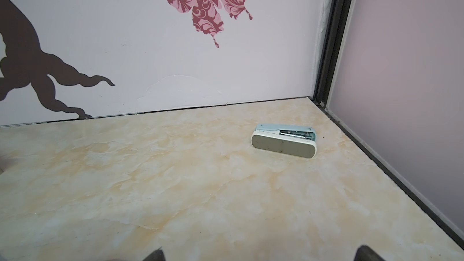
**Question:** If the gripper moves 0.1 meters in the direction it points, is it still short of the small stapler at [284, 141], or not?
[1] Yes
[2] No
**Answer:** [1] Yes

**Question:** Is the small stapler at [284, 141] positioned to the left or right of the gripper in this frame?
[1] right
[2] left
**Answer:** [1] right

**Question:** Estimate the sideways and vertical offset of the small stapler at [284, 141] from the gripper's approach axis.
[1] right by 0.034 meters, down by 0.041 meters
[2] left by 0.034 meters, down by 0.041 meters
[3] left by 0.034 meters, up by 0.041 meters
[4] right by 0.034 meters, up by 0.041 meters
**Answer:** [1] right by 0.034 meters, down by 0.041 meters

